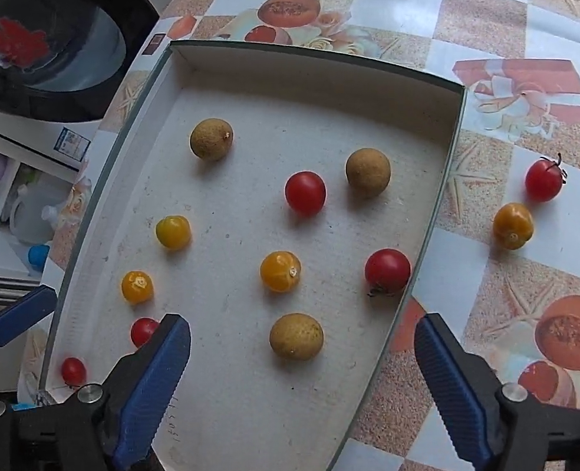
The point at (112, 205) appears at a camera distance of 24cm.
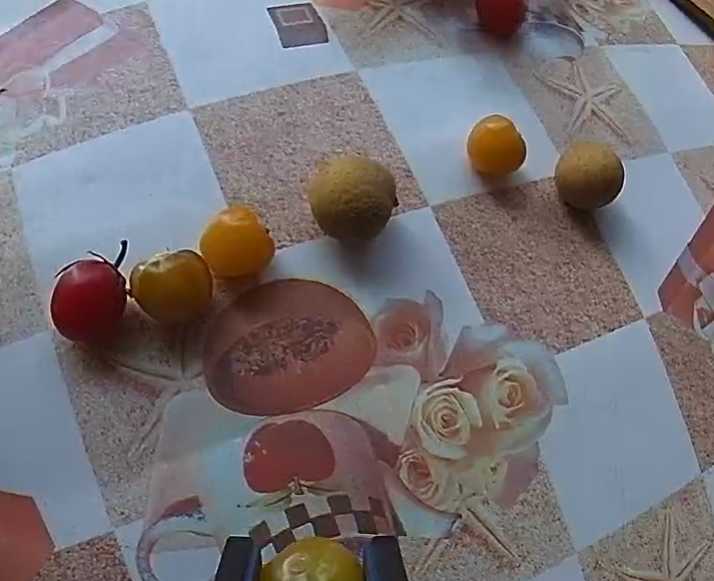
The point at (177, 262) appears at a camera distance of 17cm.
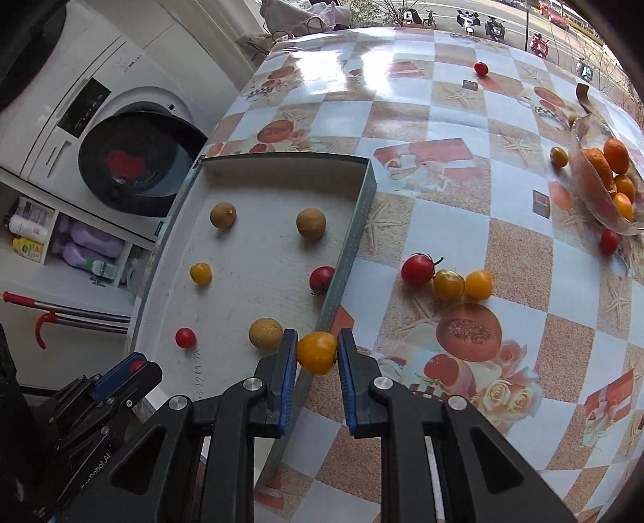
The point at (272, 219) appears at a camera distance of 23cm.
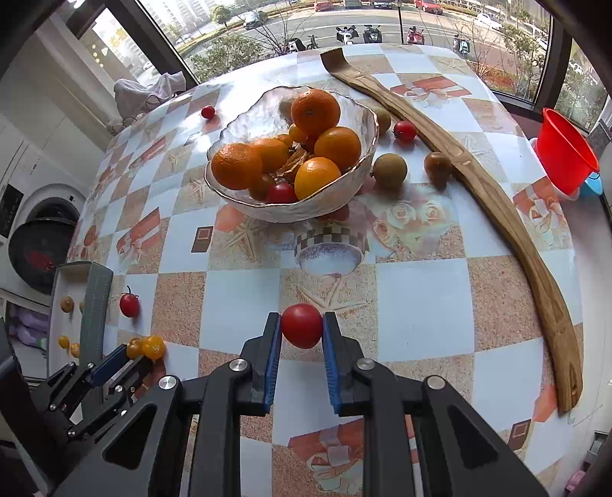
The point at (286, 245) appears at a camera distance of 17cm.
